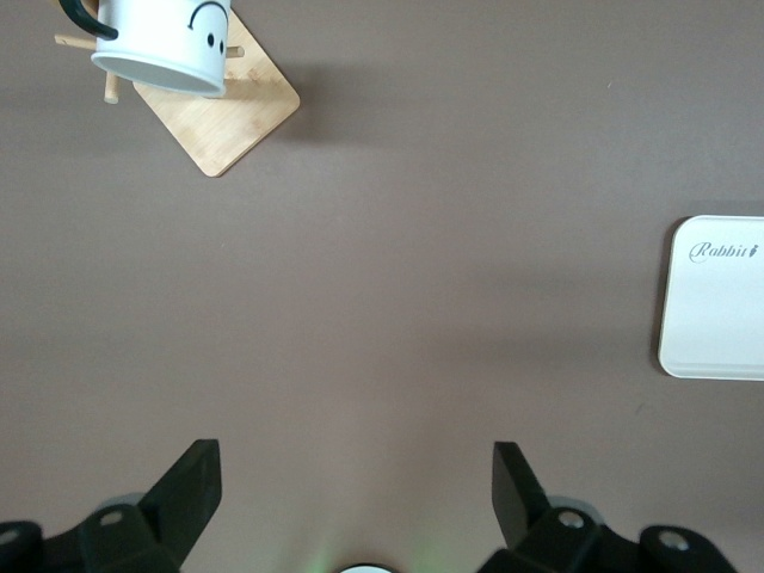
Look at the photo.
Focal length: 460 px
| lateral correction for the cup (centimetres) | left by 14.7 |
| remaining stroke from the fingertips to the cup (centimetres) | 17.8 |
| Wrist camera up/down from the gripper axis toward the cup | up |
